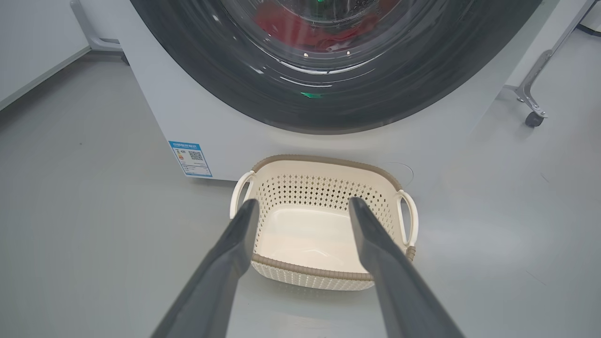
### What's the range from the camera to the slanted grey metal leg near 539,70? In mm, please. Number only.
822

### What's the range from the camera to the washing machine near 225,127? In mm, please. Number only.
422

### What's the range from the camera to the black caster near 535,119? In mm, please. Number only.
816

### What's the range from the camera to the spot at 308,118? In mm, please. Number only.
346

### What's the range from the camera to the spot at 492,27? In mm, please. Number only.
245

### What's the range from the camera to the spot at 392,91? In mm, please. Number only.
306

